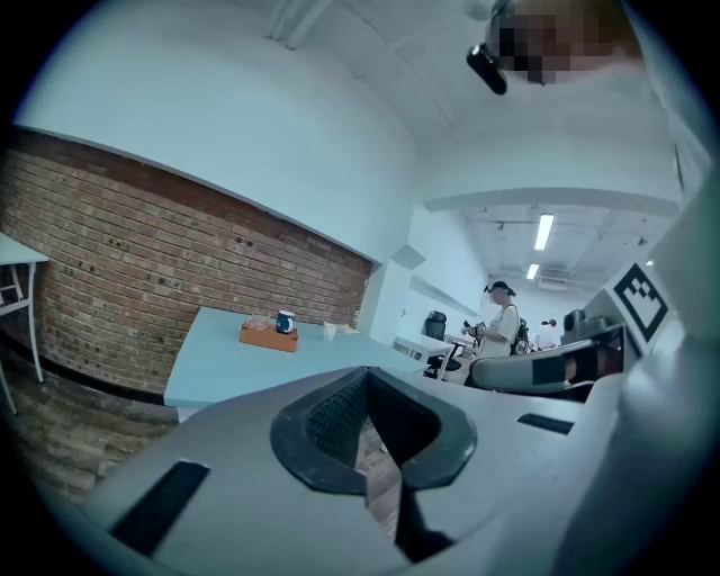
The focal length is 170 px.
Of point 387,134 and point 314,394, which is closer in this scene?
point 314,394

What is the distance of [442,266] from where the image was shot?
7.757ft

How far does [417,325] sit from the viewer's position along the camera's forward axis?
240.7 cm

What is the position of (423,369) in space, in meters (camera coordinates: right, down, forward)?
(0.365, 0.501, 0.931)

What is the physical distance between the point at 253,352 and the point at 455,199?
1.796 meters

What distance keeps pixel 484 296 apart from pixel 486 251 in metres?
1.712

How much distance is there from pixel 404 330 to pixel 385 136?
2.206m

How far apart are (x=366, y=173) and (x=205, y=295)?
1.432 m

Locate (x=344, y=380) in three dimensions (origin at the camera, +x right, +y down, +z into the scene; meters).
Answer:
(-0.010, 0.055, 0.091)

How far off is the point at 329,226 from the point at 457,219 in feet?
8.413

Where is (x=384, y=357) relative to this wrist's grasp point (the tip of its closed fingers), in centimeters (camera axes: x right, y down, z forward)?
(11.9, 36.6, 84.9)

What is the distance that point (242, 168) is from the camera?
2.267 feet

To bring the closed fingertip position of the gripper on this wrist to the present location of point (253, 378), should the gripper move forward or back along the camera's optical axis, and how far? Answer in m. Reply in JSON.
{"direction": "forward", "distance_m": 0.298}

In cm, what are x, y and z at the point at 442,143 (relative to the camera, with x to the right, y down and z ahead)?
(89.3, -160.5, 145.9)

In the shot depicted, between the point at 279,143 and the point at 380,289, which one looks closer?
the point at 279,143

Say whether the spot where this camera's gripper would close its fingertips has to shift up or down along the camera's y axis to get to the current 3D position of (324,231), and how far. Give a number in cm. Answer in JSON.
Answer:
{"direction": "up", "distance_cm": 42.5}

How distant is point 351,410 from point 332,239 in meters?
1.176

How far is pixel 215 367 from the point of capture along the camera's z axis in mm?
374

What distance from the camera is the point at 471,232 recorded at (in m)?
3.212

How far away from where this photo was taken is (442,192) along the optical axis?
1347 mm

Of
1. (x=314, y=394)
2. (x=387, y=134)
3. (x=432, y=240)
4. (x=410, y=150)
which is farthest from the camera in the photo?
(x=432, y=240)

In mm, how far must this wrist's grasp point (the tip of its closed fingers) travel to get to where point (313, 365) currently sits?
610

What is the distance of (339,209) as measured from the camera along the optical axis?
113.7cm

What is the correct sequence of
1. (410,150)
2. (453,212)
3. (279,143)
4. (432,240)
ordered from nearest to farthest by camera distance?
(279,143)
(410,150)
(432,240)
(453,212)

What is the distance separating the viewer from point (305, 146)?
2.920 ft

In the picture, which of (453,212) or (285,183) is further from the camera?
(453,212)

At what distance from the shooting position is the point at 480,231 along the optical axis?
10.085ft
